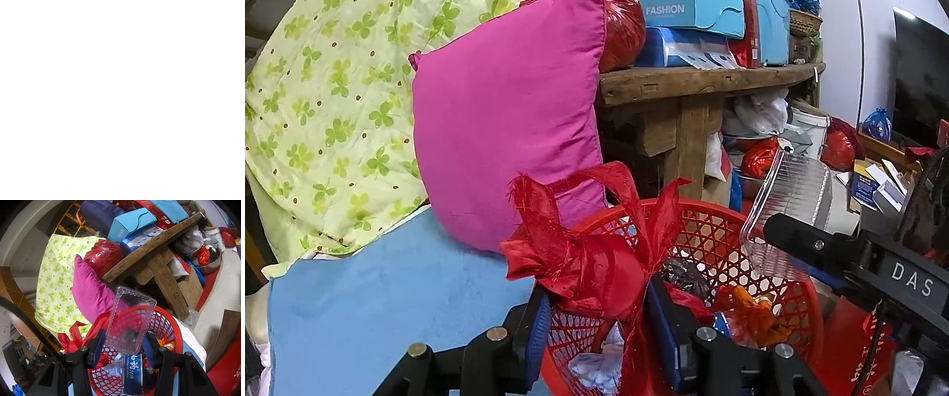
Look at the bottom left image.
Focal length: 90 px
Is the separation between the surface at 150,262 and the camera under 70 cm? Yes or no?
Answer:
Yes.
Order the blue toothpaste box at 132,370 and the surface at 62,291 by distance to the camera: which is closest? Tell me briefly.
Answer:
Closer: the blue toothpaste box at 132,370
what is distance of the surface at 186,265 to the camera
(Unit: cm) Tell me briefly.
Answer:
It's roughly 51.5 cm from the lens.
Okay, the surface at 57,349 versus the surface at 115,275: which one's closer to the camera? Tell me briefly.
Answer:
The closer one is the surface at 115,275.
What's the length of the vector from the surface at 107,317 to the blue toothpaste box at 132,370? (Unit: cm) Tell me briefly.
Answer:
Approximately 12.6 cm.
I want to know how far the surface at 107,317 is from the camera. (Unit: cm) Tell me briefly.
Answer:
19.6 cm or so.
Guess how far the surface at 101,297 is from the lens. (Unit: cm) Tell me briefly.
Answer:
Around 33.0 cm.
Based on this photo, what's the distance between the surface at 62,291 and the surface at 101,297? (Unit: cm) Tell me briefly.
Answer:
About 102.1 cm, straight-line.
